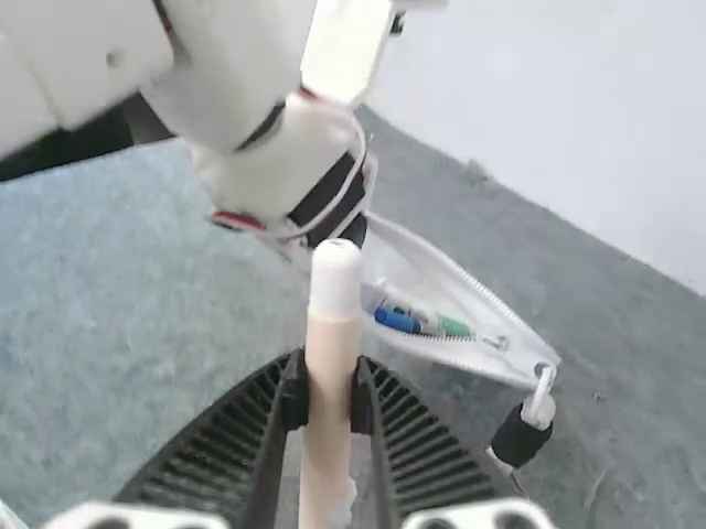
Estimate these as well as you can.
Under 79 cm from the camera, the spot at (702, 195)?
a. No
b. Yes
b. Yes

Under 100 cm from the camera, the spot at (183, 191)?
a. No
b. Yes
b. Yes

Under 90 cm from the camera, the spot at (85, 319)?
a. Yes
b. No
a. Yes

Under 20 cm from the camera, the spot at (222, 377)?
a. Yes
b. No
b. No

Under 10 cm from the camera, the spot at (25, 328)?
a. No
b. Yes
a. No

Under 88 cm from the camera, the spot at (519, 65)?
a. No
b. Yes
b. Yes

